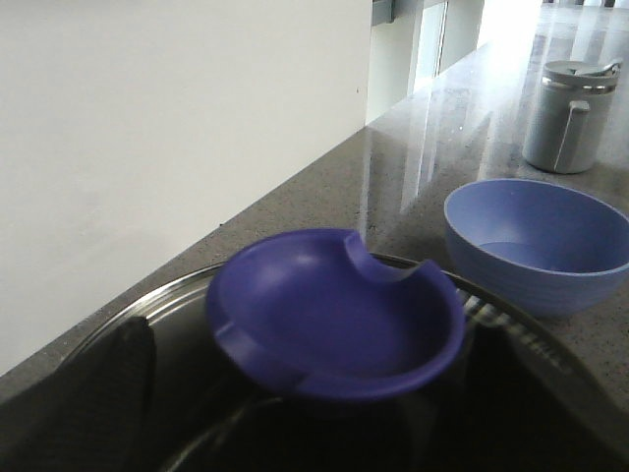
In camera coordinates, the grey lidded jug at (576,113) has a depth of 563 millimetres.
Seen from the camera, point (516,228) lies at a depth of 466 millimetres.
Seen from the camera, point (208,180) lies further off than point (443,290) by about 337 millimetres.
